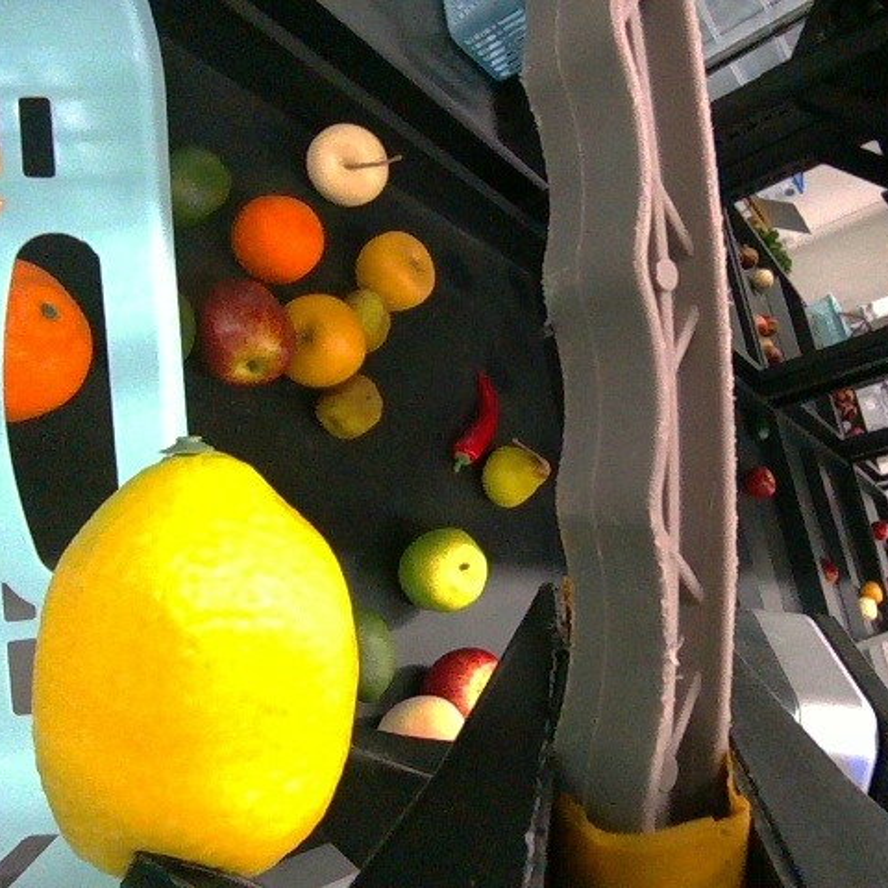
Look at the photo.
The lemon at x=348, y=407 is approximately 5.9 centimetres in width.
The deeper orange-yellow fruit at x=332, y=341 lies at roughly 63.1 centimetres from the camera.
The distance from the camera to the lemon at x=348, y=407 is 66.5 centimetres.
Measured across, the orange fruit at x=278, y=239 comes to 7.4 centimetres.
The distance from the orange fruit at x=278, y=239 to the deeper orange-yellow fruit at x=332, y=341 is 9.6 centimetres.
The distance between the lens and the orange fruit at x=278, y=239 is 62.2 centimetres.
